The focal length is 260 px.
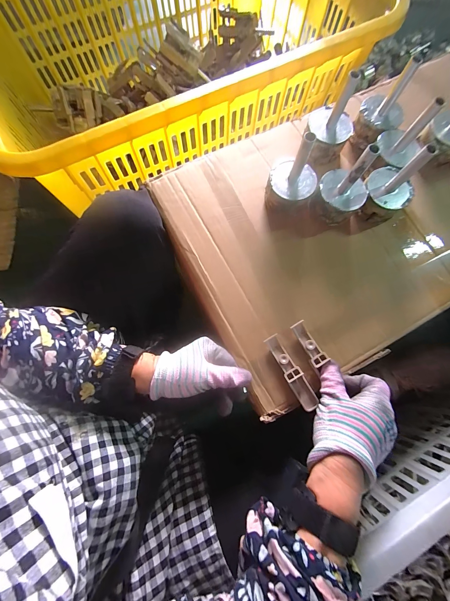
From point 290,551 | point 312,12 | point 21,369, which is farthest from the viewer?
point 312,12

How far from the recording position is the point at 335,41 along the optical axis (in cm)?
44.8

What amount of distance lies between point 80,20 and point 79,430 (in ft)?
3.110

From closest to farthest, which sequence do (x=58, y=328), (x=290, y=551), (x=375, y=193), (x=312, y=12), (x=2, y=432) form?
(x=2, y=432) → (x=290, y=551) → (x=58, y=328) → (x=375, y=193) → (x=312, y=12)

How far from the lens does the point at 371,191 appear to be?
1.118ft

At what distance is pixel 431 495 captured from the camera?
27.1 cm

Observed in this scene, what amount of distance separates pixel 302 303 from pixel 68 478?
33.3cm

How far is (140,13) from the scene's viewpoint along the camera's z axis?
3.228 ft

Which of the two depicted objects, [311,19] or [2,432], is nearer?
[2,432]

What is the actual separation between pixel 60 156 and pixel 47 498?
1.383 ft

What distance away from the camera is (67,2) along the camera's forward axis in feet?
2.013

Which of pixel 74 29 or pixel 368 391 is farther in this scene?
pixel 74 29

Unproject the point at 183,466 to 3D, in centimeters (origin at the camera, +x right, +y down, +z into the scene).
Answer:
(-5.9, 23.7, 36.7)

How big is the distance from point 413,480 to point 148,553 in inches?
13.86

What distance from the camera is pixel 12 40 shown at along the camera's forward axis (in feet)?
2.020

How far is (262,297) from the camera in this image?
356mm

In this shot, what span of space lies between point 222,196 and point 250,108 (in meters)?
0.273

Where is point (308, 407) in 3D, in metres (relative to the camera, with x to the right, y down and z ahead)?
(0.101, 0.130, 0.314)

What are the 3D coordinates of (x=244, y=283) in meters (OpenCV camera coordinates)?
(0.028, -0.023, 0.358)

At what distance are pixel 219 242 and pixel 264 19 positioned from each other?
2.826ft

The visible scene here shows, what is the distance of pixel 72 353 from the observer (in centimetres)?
28.9

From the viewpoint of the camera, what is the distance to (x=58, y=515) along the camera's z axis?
0.185 meters

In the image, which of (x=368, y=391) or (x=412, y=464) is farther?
(x=412, y=464)
